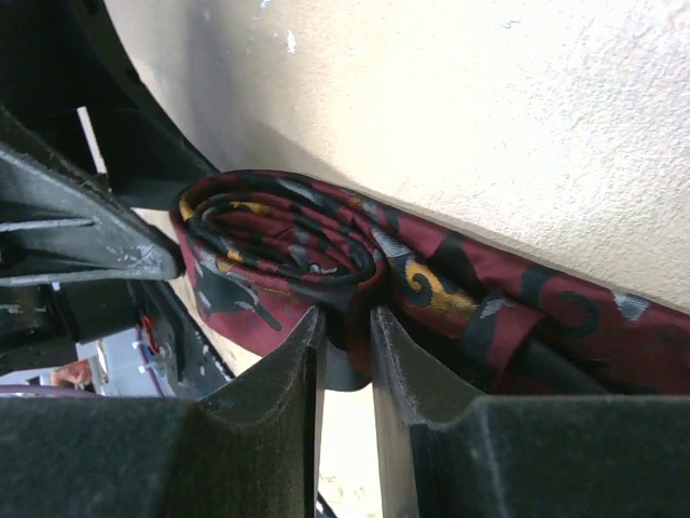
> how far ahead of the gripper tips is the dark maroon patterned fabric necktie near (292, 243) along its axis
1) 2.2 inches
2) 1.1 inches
2
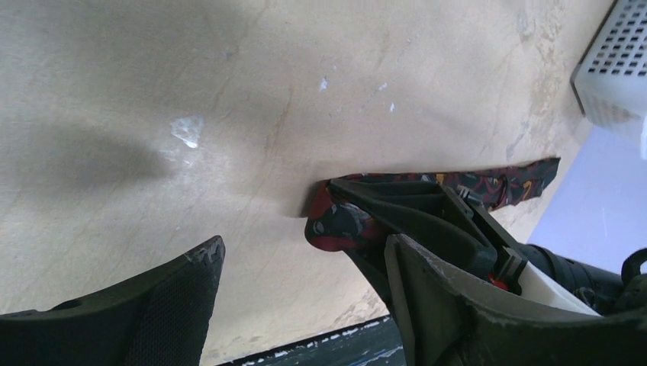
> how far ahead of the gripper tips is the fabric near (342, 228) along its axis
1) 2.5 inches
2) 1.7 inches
2
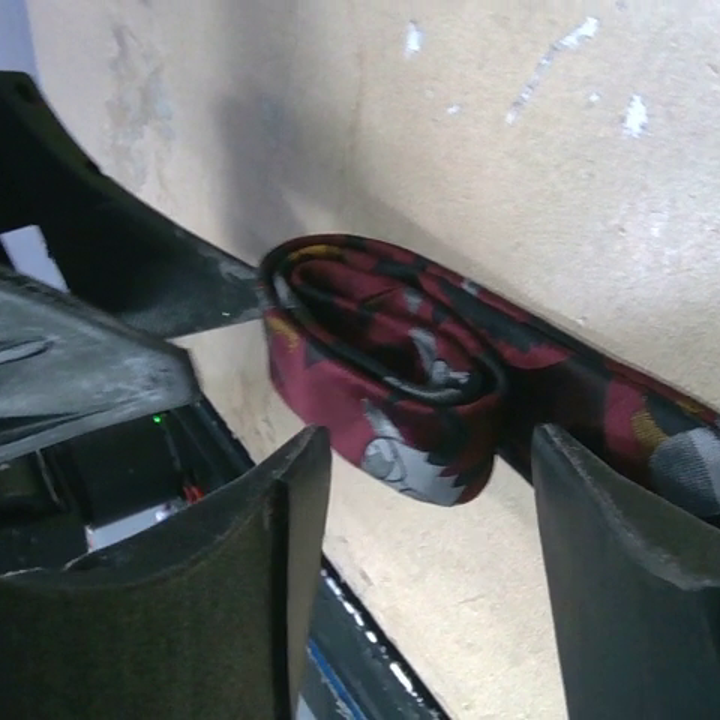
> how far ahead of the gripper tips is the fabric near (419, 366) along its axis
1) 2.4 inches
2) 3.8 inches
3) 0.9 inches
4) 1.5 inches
3
